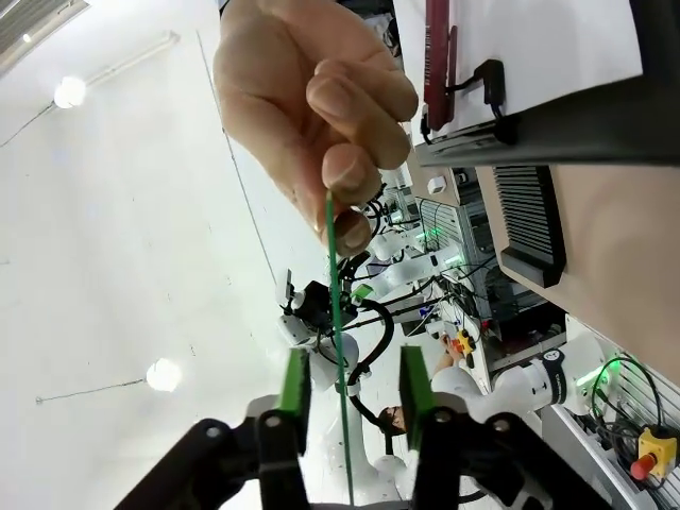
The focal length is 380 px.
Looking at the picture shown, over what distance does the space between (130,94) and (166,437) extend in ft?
12.315

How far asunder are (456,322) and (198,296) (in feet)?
9.591

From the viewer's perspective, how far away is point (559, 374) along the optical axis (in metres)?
0.694

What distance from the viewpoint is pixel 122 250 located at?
3.829m

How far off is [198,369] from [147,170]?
238.1cm

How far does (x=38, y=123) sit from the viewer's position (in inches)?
125.60

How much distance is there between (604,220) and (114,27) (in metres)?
4.216

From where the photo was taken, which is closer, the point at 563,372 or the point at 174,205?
the point at 563,372

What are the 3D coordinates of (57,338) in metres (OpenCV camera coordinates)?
(-2.963, 0.800, 3.171)

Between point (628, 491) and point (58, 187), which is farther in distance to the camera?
point (58, 187)

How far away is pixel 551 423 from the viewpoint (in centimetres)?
93.7

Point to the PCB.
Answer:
(339,346)

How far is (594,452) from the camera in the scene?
0.686 meters

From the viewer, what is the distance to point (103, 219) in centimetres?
371.5

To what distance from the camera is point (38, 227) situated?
3.196 meters

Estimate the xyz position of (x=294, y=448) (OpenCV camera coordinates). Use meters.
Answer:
(-0.012, 0.047, 0.088)

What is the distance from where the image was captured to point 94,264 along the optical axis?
380.8 centimetres

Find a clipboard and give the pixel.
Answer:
(554,44)

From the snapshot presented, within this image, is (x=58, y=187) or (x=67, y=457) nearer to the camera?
(x=67, y=457)
